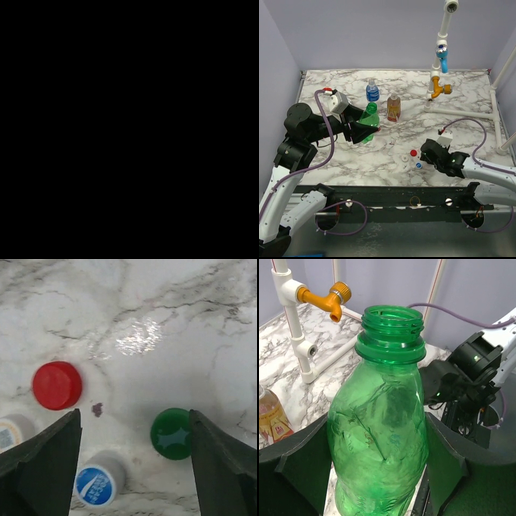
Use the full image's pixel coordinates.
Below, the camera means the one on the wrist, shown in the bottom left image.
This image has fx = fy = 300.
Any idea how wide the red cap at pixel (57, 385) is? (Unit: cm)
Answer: approximately 3.3 centimeters
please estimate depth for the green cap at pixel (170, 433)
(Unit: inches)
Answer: approximately 6.9 inches
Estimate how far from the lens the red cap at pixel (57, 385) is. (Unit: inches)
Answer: approximately 7.5 inches
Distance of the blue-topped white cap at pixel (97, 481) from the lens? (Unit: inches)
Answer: approximately 7.3 inches
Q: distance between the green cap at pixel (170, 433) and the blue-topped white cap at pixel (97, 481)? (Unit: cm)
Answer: approximately 5.6 centimeters
